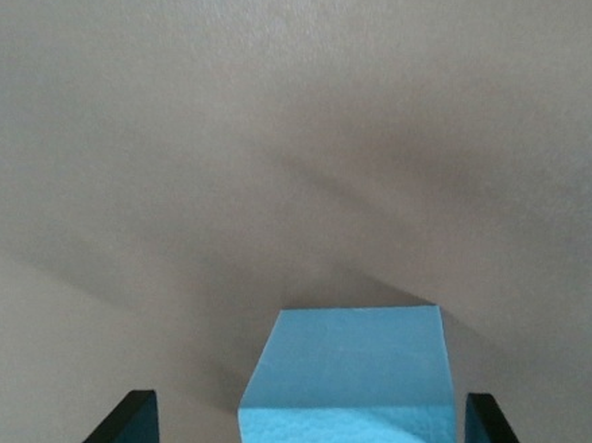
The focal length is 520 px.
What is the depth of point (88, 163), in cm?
18.8
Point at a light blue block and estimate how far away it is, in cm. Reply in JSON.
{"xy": [347, 420], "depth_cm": 14.0}
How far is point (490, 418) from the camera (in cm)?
13.3
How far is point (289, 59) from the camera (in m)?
0.17
